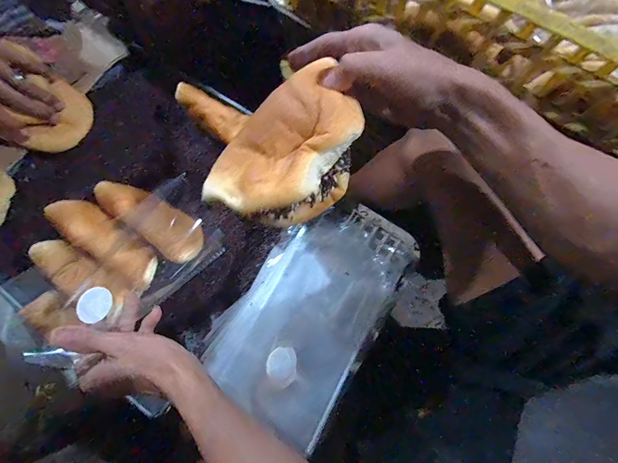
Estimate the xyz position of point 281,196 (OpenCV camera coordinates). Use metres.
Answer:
(-0.021, -0.026, 0.238)

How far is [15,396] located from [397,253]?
54.2 centimetres

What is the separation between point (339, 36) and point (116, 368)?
1.171 ft

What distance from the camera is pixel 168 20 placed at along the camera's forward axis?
557 mm

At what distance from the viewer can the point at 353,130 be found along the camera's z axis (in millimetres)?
240

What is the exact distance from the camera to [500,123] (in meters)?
0.25

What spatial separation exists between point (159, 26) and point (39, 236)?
411mm

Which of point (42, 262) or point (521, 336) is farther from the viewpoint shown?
point (42, 262)

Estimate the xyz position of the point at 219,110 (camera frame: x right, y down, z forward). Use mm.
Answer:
(-139, -188, 495)

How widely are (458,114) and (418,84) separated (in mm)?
44

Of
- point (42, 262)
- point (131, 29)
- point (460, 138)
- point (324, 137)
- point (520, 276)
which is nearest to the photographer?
point (324, 137)

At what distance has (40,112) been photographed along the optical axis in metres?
0.48

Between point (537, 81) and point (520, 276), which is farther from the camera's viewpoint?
point (520, 276)

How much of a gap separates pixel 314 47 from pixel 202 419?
0.35 metres

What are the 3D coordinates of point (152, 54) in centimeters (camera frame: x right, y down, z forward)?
(-28.6, -32.5, 58.3)

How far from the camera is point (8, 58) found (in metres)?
0.44

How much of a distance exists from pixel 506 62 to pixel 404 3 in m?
0.12

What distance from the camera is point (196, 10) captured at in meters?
0.55

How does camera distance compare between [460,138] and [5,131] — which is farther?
[5,131]

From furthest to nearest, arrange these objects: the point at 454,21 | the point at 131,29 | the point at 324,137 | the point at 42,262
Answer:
the point at 131,29 → the point at 42,262 → the point at 454,21 → the point at 324,137

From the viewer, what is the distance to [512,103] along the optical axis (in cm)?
24.6

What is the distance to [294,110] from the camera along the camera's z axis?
9.75 inches

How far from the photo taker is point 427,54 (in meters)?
0.25
